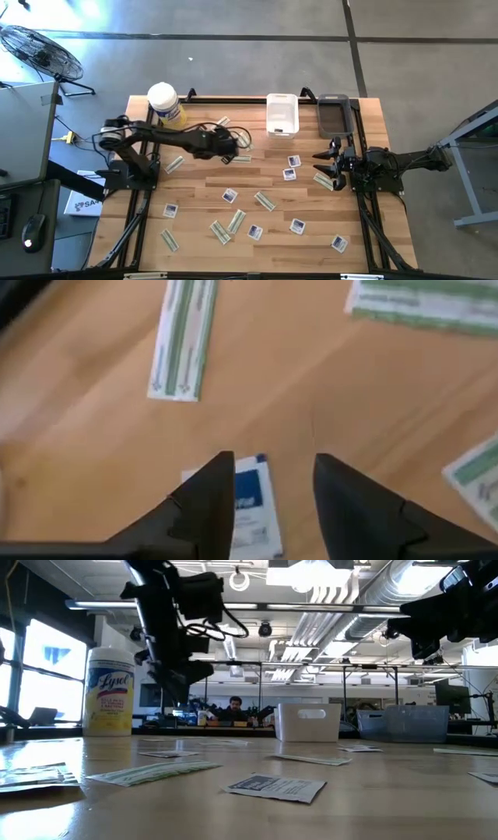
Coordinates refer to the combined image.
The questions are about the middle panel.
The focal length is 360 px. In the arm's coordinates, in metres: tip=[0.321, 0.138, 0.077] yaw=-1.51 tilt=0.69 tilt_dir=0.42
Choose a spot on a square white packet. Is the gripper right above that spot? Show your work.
Square white packet: at (247, 509)
Spot straight below the gripper: (309, 489)
Error right in the picture ~ -0.032 m
Error up in the picture ~ -0.009 m
Picture right, in the arm's axes = (cos(yaw), sin(yaw)) = (cos(-1.51), sin(-1.51)) = (0.061, -0.998)
Picture up, in the arm's axes = (-sin(yaw), cos(yaw)) = (0.998, 0.061)
Move = error right * picture right + error up * picture up = -0.032 * (0.061, -0.998) + (-0.009) * (0.998, 0.061) = (-0.011, 0.031) m
Goal = tip + move = (0.321, 0.138) + (-0.011, 0.031) = (0.310, 0.169) m
Distance to move = sqrt((-0.011)**2 + 0.031**2) = 0.033 m
Lined up (within 0.02 m)? 0.033 >= 0.02, so no
